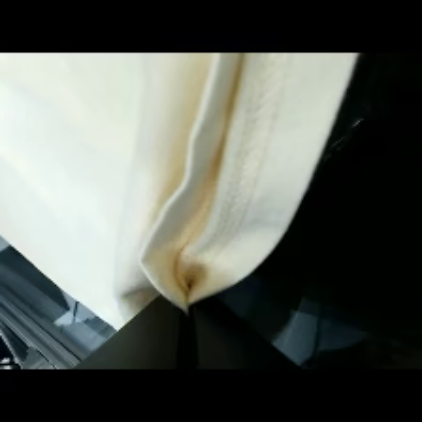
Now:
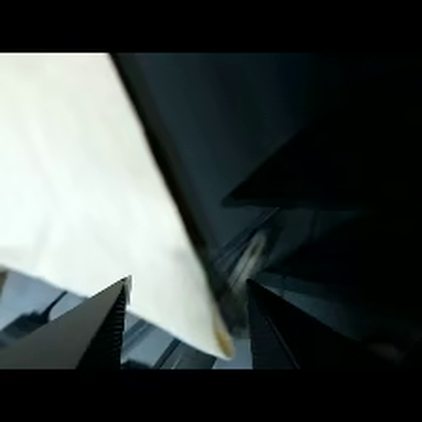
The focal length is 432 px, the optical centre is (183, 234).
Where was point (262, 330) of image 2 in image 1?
on the gripper
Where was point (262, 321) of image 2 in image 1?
on the gripper
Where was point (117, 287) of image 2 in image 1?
on the gripper
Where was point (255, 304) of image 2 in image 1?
on the gripper
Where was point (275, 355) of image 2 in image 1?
on the gripper
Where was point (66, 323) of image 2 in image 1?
on the gripper
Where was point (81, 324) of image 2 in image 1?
on the gripper
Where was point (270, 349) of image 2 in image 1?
on the gripper
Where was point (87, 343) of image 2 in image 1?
on the gripper
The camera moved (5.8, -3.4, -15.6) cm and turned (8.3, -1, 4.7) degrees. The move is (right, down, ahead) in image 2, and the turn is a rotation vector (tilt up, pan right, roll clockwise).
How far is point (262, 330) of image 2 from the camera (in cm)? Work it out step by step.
Match in image 1: it moves with the camera, so can't triangulate
Estimated depth ≈ 14.4 cm
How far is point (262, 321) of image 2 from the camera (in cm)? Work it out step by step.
Match in image 1: it moves with the camera, so can't triangulate
Estimated depth ≈ 14.3 cm
